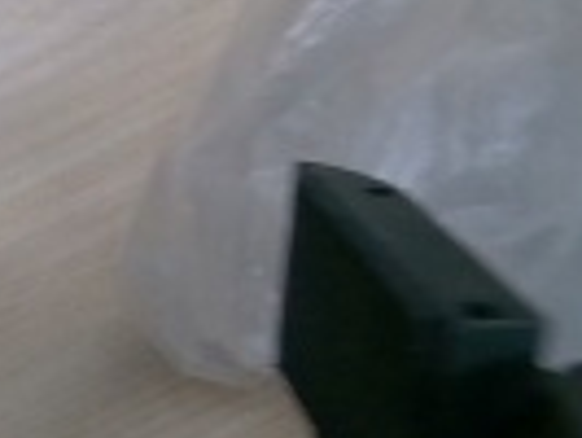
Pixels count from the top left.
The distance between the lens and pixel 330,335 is 97 mm.
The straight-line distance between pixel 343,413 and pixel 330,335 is 8 mm.
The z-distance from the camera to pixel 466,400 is 83 mm.
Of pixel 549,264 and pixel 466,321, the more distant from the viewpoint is pixel 549,264.
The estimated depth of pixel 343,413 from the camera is 94 mm.
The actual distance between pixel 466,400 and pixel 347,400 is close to 14 mm.
